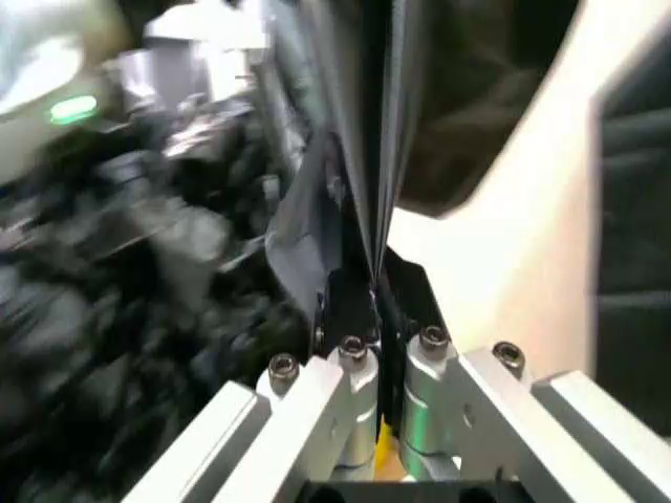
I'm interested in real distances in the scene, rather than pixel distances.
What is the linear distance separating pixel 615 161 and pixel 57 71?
442 millimetres

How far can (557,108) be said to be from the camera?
39.5 cm

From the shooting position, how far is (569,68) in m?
0.382

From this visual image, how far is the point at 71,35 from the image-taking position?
221 mm

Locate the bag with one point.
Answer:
(365, 157)

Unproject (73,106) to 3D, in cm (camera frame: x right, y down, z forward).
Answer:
(-17.3, -7.4, 22.8)

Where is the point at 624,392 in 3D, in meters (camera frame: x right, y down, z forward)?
(0.287, 0.103, 0.327)

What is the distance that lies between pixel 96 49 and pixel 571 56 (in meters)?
0.461

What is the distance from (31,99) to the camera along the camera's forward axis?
0.215m

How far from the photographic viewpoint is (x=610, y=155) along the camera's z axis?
0.302 metres

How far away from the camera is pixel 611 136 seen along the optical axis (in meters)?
0.300

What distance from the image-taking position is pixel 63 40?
0.220 metres

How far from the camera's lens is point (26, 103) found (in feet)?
0.705
